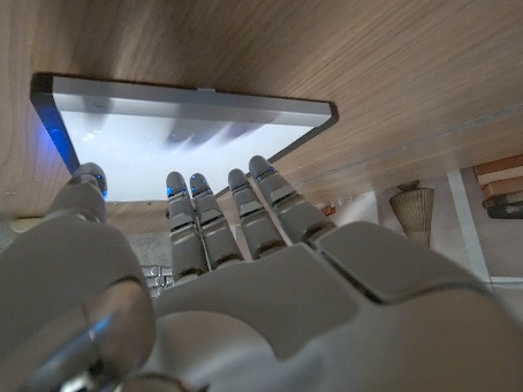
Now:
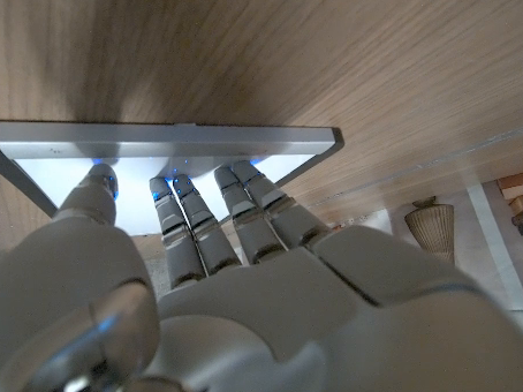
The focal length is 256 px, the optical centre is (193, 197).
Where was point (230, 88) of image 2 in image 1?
[249, 60]
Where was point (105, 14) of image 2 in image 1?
out of view
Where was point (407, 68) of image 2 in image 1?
[392, 53]
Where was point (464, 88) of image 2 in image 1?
[440, 74]
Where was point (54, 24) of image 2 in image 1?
out of view
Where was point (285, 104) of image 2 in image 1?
[291, 78]
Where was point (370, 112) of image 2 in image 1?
[361, 90]
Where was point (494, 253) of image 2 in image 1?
[465, 232]
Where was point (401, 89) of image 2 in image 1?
[387, 71]
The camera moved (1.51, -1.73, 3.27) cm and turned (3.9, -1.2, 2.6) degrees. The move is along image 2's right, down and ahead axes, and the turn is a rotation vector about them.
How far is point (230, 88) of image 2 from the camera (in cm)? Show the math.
In image 1: (249, 60)
Lens distortion: small, but non-square pixels can throw off triangulation
Depth by eye ≈ 12.7 cm
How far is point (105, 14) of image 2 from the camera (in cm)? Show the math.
In image 1: out of view, so can't triangulate
Depth by eye ≈ 8.6 cm
